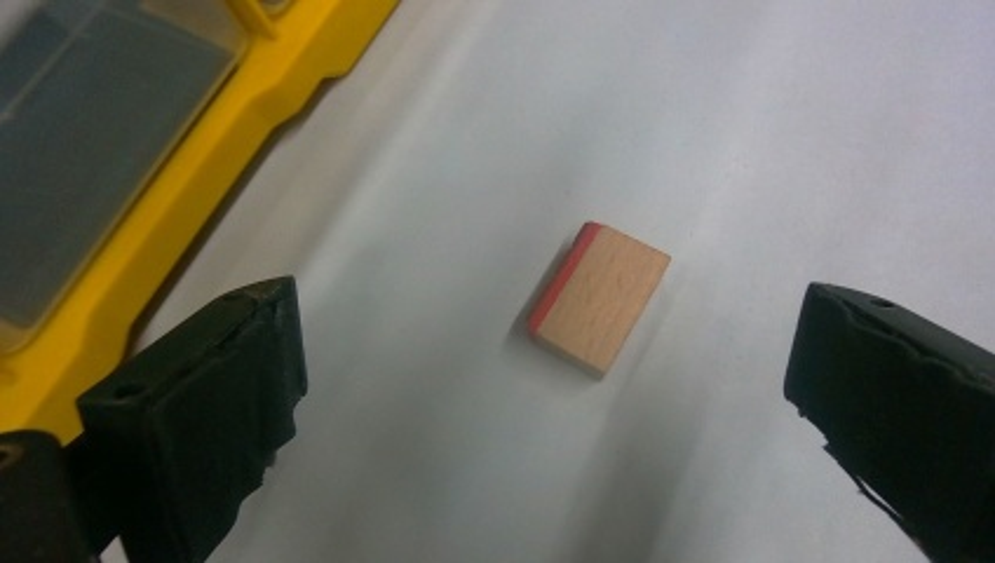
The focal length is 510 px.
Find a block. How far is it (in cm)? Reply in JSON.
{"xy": [599, 296], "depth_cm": 13.1}
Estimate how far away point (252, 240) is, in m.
0.17
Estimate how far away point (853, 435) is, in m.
0.08
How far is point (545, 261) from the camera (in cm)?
15.2
